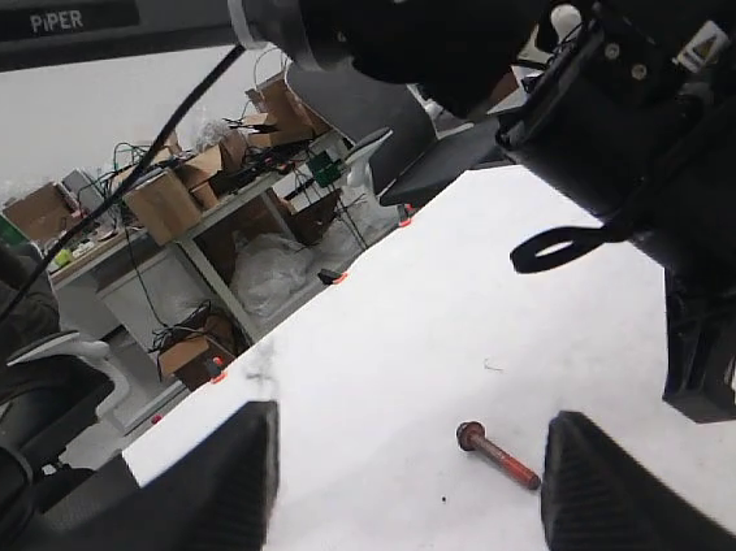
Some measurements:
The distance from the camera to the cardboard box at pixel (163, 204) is two hundred forty-six centimetres.
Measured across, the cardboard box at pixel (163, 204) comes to twenty-one centimetres.
